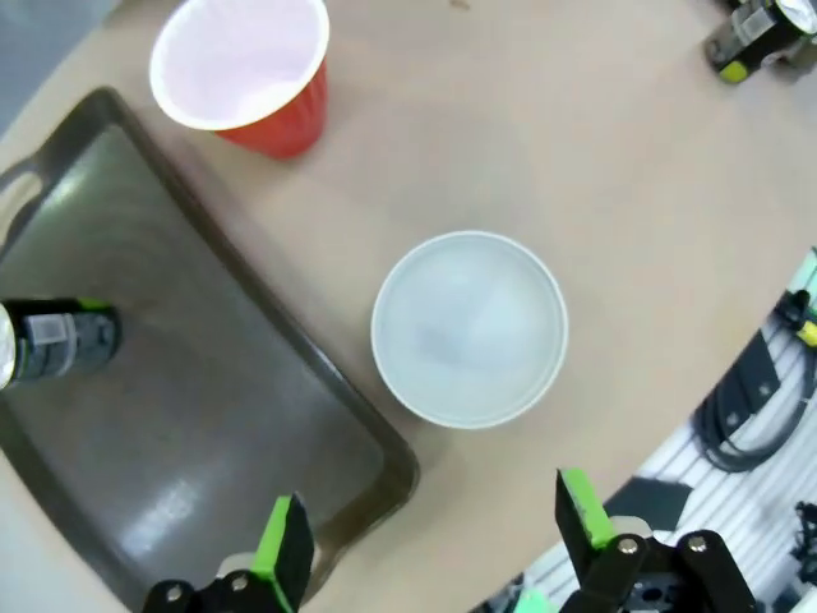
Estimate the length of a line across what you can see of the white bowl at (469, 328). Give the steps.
Real size ≈ 12.1 cm
Edges: (469, 231), (469, 428)
Size in pixels = 428 − 231 = 197 px
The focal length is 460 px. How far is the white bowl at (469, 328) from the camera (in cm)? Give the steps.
Depth = focal length × real size / size in pixels = 460 × 12.1 / 197 = 28.3 cm
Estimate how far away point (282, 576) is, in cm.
9.5
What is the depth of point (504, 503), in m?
0.317
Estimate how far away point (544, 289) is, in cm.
28.2
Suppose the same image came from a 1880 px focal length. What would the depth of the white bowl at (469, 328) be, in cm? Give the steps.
Depth = focal length × real size / size in pixels = 1880 × 12.1 / 197 = 115.5 cm
